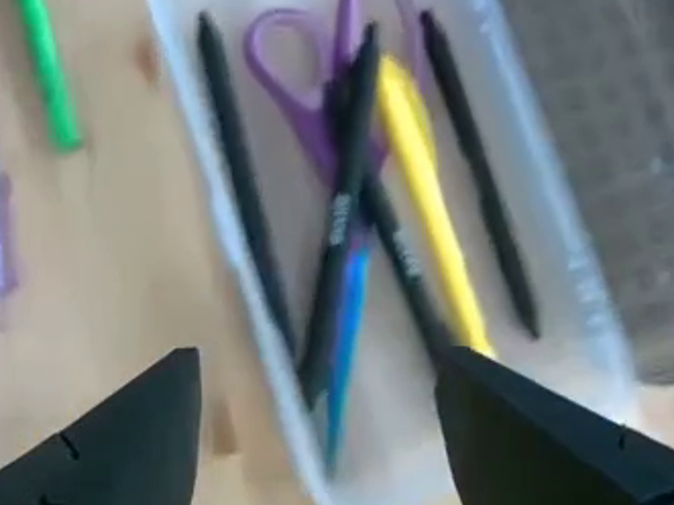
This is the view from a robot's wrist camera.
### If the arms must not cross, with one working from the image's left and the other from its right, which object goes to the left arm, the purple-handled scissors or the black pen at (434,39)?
the purple-handled scissors

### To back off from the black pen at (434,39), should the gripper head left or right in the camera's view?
left

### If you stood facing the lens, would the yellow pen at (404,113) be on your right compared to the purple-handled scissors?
no

